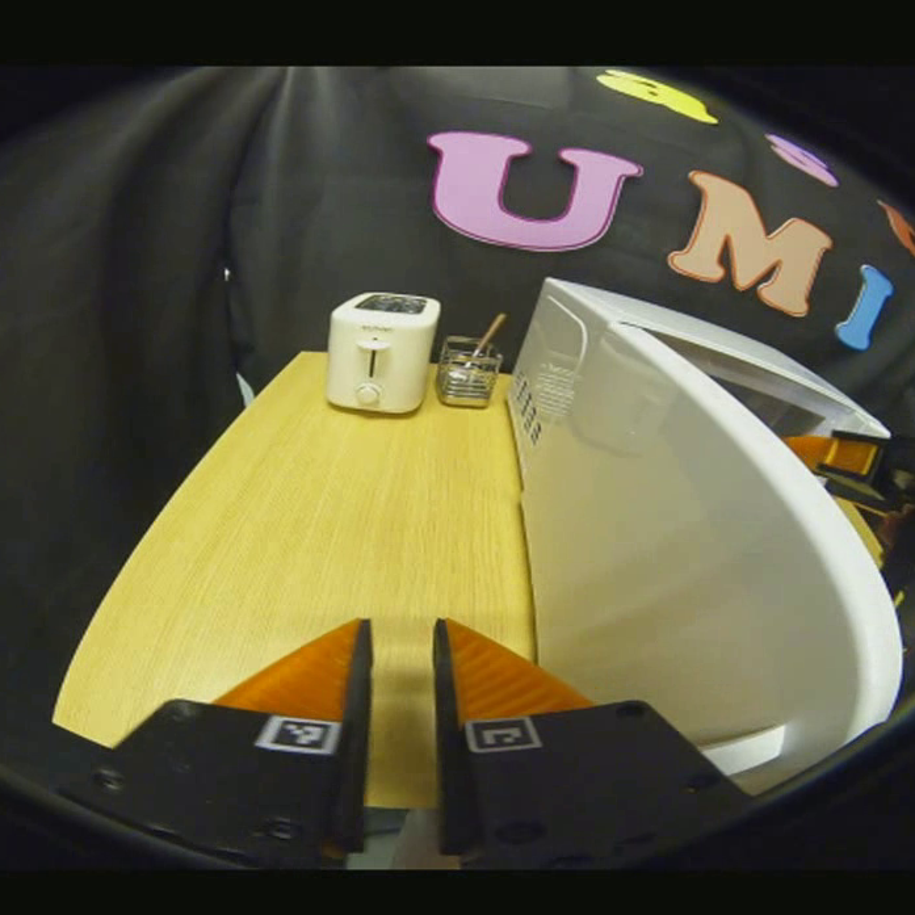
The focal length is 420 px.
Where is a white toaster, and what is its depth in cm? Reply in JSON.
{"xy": [385, 322], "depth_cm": 44.6}
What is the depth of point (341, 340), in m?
0.462
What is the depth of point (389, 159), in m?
0.459
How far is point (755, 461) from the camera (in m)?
0.115
